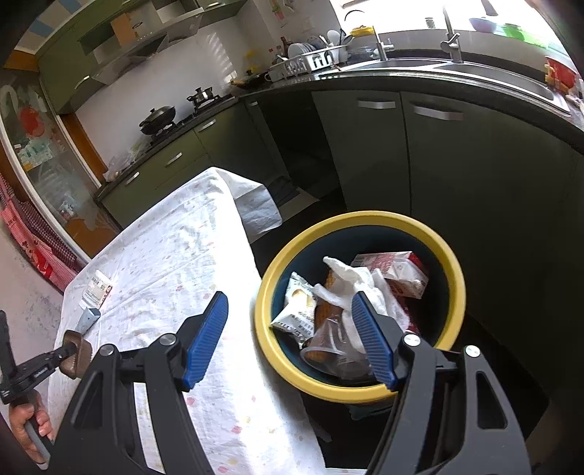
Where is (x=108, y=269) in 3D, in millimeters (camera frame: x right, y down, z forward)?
(-421, 70, 395)

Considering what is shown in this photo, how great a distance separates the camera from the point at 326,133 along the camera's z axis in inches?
31.33

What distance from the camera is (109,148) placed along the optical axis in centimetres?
139.5

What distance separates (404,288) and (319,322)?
11.1cm

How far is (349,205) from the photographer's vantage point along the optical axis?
3.335ft

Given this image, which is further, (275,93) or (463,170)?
(275,93)

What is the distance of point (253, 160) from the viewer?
5.242 ft

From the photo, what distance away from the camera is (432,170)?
457 mm

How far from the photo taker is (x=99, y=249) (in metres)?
1.011

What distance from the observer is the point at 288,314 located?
240 mm

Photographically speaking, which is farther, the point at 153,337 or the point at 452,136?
the point at 452,136

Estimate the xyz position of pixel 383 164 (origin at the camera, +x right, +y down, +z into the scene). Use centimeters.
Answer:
(29.2, -23.2, 62.5)

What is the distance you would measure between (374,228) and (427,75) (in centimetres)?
38.0

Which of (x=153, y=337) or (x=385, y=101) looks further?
(x=385, y=101)

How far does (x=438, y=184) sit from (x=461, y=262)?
0.832ft

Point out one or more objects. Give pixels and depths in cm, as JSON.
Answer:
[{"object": "yellow-rimmed bin", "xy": [360, 219], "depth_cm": 28.9}]

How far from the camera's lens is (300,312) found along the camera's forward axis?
246 millimetres

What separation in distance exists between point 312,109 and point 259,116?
64.8cm
